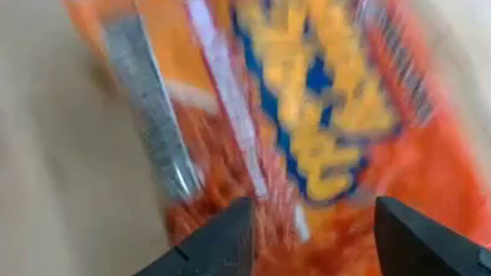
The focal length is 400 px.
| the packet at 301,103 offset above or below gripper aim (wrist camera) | 1 inch up. |
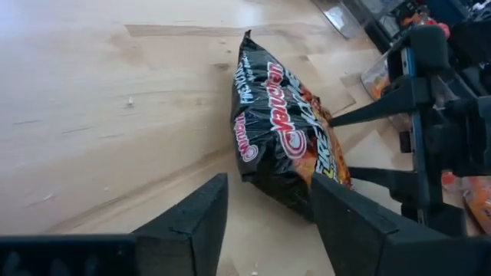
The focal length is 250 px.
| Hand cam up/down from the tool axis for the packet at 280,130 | Up. |
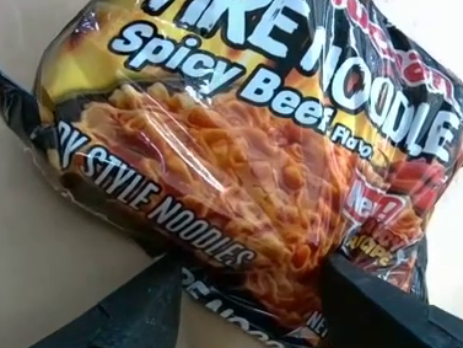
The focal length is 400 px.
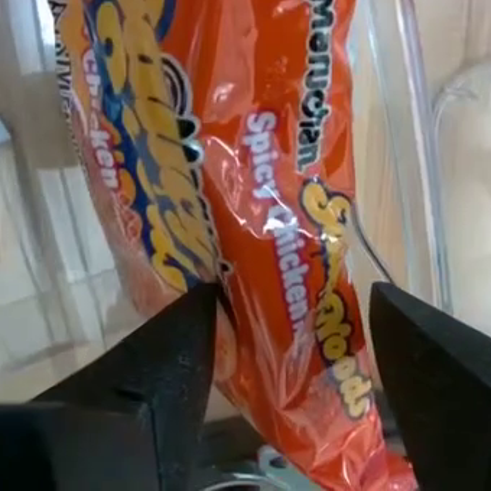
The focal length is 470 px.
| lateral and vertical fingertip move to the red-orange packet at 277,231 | 0 inches to the left, 1 inch up. |
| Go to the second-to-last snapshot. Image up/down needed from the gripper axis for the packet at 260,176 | Up. |
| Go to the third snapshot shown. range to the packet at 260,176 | 3 inches. |
